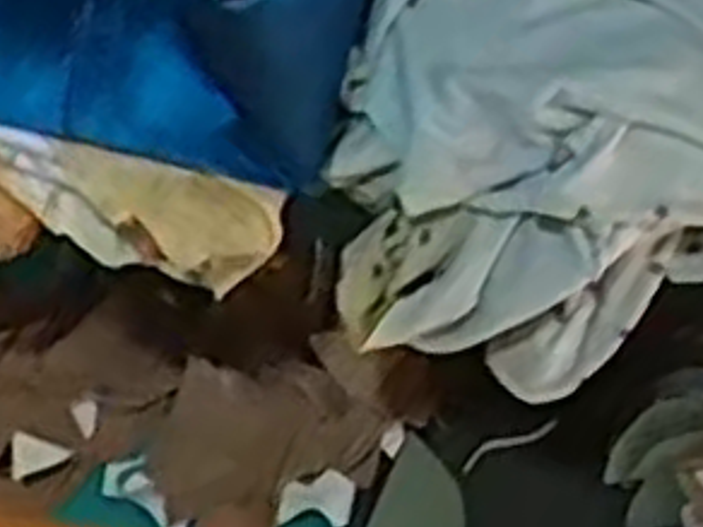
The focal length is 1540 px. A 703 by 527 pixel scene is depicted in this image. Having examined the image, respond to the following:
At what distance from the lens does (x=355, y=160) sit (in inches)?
27.51

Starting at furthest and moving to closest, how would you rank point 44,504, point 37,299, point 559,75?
point 37,299 → point 44,504 → point 559,75

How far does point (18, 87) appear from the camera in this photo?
679 millimetres

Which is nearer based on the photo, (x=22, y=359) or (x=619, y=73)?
(x=619, y=73)

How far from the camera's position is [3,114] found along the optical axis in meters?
0.680

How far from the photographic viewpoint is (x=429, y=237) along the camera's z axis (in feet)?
2.285

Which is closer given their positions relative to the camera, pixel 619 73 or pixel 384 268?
pixel 619 73

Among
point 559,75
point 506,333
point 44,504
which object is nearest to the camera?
point 559,75

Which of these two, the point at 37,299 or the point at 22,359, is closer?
the point at 22,359

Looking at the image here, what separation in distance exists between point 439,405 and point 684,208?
27.5 cm

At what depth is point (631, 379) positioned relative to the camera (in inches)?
34.92

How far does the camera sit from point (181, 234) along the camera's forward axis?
0.689 metres

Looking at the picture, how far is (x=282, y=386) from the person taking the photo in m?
0.905

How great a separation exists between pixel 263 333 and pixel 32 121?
12.88 inches

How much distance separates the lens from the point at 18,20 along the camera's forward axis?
2.265 ft

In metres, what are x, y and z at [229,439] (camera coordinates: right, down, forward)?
(-0.071, 0.102, 0.899)

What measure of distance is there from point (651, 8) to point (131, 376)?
0.422m

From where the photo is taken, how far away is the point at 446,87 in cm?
67.0

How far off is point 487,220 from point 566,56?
80 millimetres

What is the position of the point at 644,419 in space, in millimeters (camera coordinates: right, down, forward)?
(167, 90, 881)

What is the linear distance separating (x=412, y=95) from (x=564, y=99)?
71 millimetres

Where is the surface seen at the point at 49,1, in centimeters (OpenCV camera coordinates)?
(-13.7, -11.9, 70.2)

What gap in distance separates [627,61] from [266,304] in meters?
0.379
